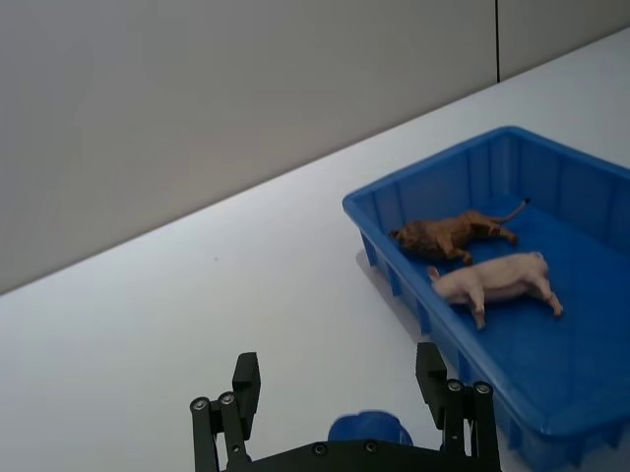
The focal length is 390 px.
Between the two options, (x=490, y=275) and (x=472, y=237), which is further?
(x=472, y=237)

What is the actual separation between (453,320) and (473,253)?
5.33 inches

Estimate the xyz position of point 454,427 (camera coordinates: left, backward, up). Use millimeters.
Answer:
(-50, -140, -72)

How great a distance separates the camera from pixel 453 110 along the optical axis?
56.3cm

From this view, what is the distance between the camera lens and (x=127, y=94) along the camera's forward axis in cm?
44.3

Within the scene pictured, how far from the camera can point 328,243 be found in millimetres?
398

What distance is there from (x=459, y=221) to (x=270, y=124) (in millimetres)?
296

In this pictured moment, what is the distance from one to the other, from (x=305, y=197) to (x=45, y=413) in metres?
0.324

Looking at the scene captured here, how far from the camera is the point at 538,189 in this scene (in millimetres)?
337

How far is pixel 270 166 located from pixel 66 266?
0.988 feet

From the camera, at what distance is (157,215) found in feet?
1.718

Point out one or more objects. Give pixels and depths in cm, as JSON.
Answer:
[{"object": "box", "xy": [433, 177], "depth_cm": 34.1}]

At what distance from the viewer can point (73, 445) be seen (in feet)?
0.901

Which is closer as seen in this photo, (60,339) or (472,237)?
(472,237)

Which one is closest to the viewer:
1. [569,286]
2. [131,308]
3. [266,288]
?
[569,286]

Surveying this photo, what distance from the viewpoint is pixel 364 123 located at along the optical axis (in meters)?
0.569

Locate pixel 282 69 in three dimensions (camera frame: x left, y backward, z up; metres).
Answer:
(0.044, -0.491, 0.204)

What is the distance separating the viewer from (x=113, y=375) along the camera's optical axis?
32.0cm
